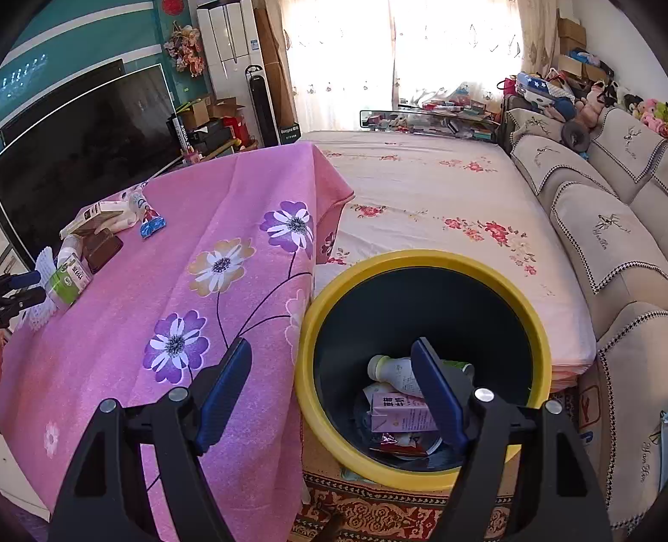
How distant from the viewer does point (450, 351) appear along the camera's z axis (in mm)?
312

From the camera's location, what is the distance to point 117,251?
0.917 feet

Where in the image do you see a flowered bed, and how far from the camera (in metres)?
(440,188), 1.259 metres

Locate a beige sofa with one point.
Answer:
(611, 235)

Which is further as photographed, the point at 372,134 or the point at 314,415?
the point at 372,134

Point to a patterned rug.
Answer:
(376, 513)

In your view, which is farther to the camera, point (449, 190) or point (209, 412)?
point (449, 190)

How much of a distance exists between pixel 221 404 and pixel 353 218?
110.0 cm

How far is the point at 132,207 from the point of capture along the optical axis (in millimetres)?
319

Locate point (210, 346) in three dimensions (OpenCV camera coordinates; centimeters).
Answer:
(-9.0, 5.4, 16.9)

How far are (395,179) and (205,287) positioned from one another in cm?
132.9

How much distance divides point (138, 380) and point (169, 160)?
6.709 feet

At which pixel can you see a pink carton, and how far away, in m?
[401, 412], 0.280 m

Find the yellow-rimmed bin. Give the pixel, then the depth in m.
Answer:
(423,257), 0.267 m

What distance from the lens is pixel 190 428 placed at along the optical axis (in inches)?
2.18

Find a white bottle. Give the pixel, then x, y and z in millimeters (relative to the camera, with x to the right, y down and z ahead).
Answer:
(393, 372), at (79, 134, 323)

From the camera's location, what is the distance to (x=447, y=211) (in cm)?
111.1

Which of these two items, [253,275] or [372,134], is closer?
[253,275]

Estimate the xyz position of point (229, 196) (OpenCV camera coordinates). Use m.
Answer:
(-0.137, -0.099, 0.316)

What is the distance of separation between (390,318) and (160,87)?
2173mm

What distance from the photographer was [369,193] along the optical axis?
127.0 centimetres

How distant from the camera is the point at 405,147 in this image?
5.619 ft

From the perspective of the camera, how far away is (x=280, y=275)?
0.691 ft
